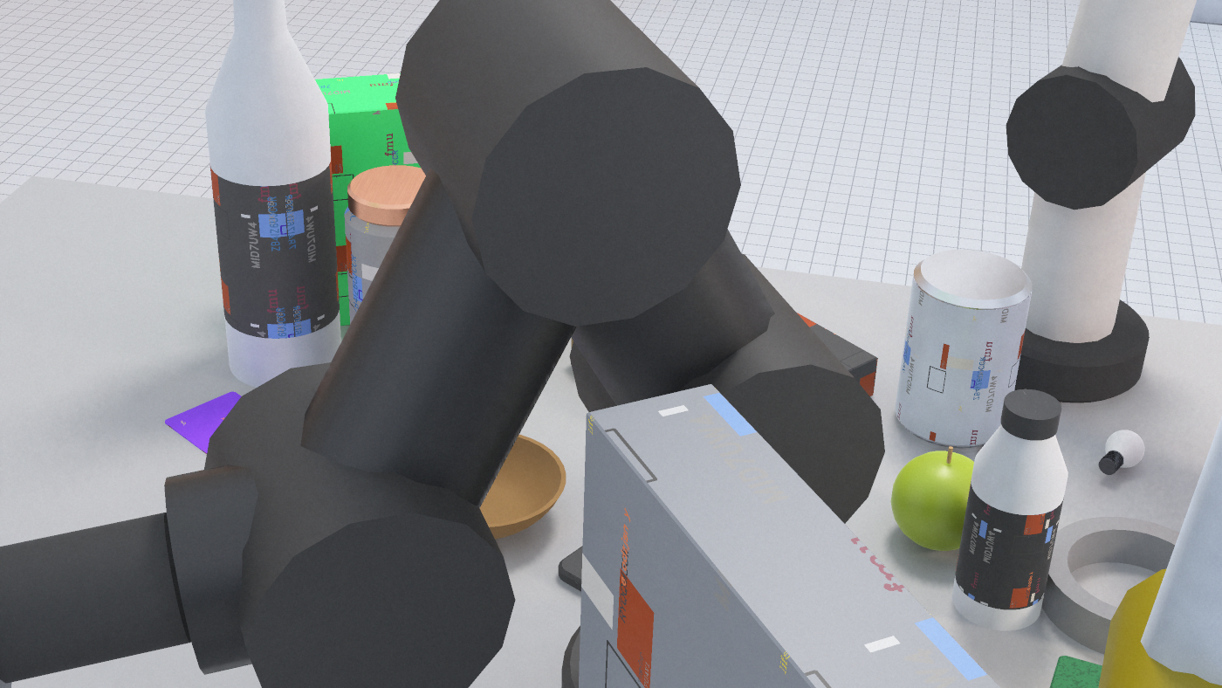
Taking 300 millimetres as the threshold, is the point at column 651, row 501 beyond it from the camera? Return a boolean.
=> true
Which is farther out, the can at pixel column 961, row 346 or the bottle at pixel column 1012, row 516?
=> the can
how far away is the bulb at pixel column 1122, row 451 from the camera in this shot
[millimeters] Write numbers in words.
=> one thousand ninety-five millimetres
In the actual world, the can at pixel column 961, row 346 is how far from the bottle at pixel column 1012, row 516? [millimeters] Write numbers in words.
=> one hundred seventy-six millimetres
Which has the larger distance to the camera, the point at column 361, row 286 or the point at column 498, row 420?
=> the point at column 361, row 286
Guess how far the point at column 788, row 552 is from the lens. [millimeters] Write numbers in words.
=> five hundred forty-three millimetres
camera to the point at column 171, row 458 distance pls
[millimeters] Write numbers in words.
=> one thousand eighty-eight millimetres
